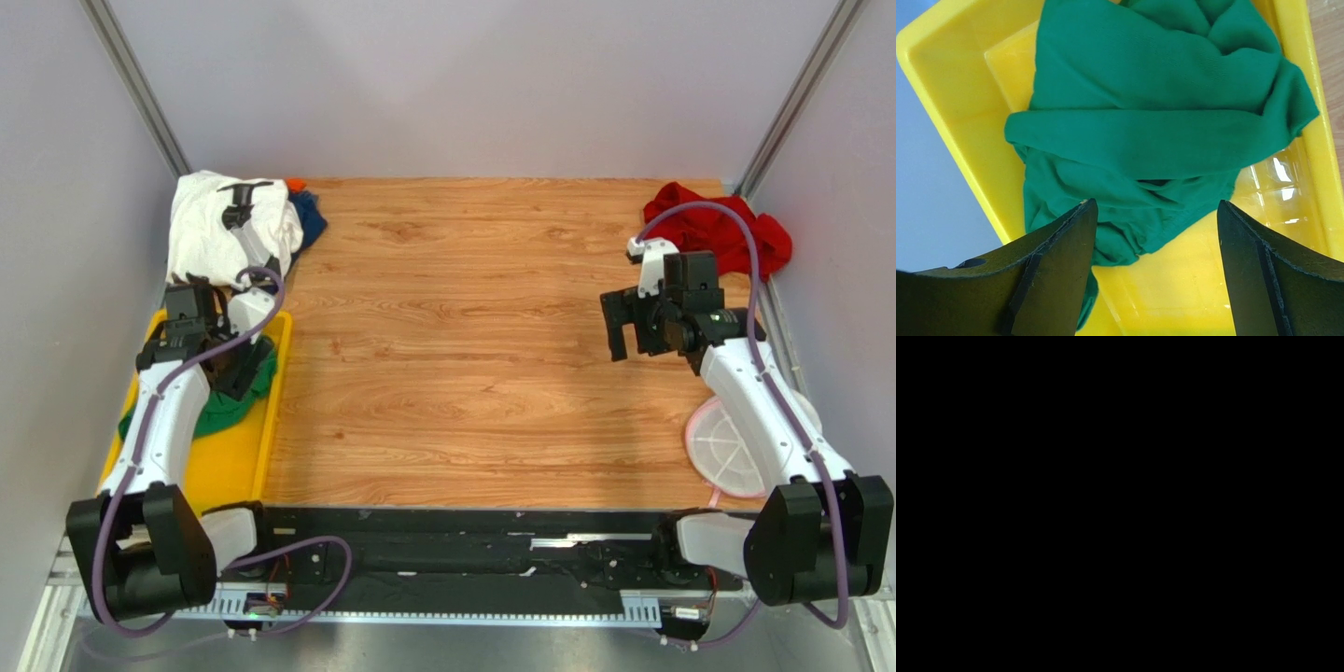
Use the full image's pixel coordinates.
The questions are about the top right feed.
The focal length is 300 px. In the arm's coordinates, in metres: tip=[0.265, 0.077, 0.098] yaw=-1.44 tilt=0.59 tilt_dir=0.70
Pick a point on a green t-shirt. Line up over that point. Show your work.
Green t-shirt: at (1158, 105)
Where the gripper would land: (1181, 177)
Offset right in the picture ≈ -0.012 m
Offset up in the picture ≈ 0.045 m
Picture right, in the arm's axes = (cos(yaw), sin(yaw)) = (cos(-1.44), sin(-1.44)) = (0.130, -0.991)
Picture up, in the arm's axes = (-sin(yaw), cos(yaw)) = (0.991, 0.130)
Move = offset right · picture right + offset up · picture up = -0.012 · (0.130, -0.991) + 0.045 · (0.991, 0.130) = (0.043, 0.018) m
New position = tip + move = (0.265, 0.077) + (0.043, 0.018) = (0.308, 0.095) m
Length of the move = √(0.043² + 0.018²) = 0.047 m
Already lined up (within 0.02 m)? 0.047 ≥ 0.02, so no
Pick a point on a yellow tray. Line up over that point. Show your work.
Yellow tray: at (948, 90)
Where the gripper would land: (1181, 177)
Offset right in the picture ≈ -0.180 m
Offset up in the picture ≈ 0.044 m
Picture right, in the arm's axes = (cos(yaw), sin(yaw)) = (cos(-1.44), sin(-1.44)) = (0.130, -0.991)
Picture up, in the arm's axes = (-sin(yaw), cos(yaw)) = (0.991, 0.130)
Move = offset right · picture right + offset up · picture up = -0.180 · (0.130, -0.991) + 0.044 · (0.991, 0.130) = (0.020, 0.184) m
New position = tip + move = (0.265, 0.077) + (0.020, 0.184) = (0.285, 0.261) m
Length of the move = √(0.020² + 0.184²) = 0.185 m
Already lined up (within 0.02 m)? 0.185 ≥ 0.02, so no
